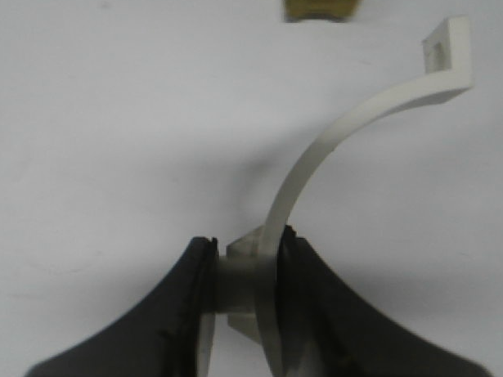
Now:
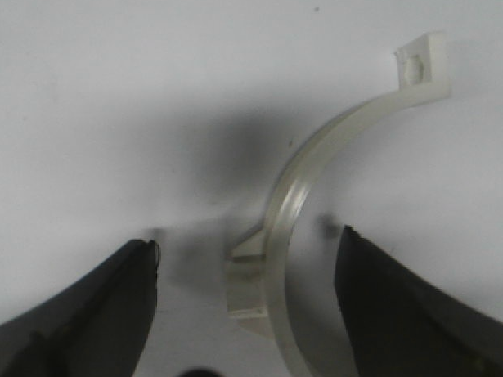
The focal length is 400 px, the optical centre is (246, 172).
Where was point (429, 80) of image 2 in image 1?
moved
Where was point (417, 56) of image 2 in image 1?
moved
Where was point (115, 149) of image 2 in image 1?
[444, 149]
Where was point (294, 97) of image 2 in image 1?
out of view
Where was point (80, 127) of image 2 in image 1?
[424, 133]
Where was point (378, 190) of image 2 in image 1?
out of view
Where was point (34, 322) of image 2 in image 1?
on the gripper
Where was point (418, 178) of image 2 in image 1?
out of view
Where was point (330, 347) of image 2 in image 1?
out of view
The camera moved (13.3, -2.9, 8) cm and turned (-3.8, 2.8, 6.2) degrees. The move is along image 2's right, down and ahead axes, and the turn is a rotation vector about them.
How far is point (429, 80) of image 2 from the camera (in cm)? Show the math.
Same point in image 1: it moved, so can't triangulate
Depth by eye ≈ 12.4 cm
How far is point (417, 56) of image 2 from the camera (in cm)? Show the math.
Same point in image 1: it moved, so can't triangulate
Depth by eye ≈ 13.1 cm
